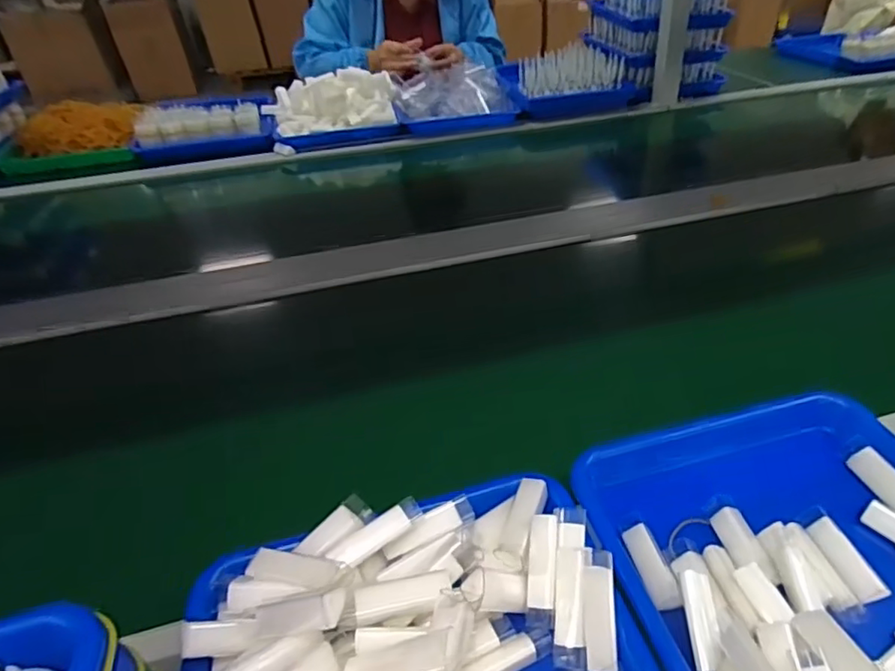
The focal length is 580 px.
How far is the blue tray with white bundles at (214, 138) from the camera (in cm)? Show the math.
Opposite edges: (135, 138), (274, 120)
Real size ≈ 27.1 cm
Size in pixels = √((274 - 135)² + (138 - 120)²) = 140 px
Distance = focal length × real size / size in pixels = 580 × 27.1 / 140 = 112.3 cm
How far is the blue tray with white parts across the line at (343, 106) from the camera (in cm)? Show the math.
Opposite edges: (267, 112), (394, 95)
Real size ≈ 25.2 cm
Size in pixels = √((394 - 267)² + (112 - 95)²) = 128 px
Distance = focal length × real size / size in pixels = 580 × 25.2 / 128 = 114.2 cm
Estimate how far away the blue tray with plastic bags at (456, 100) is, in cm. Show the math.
Opposite edges: (395, 109), (506, 93)
Real size ≈ 23.6 cm
Size in pixels = √((506 - 395)² + (109 - 93)²) = 112 px
Distance = focal length × real size / size in pixels = 580 × 23.6 / 112 = 122.2 cm
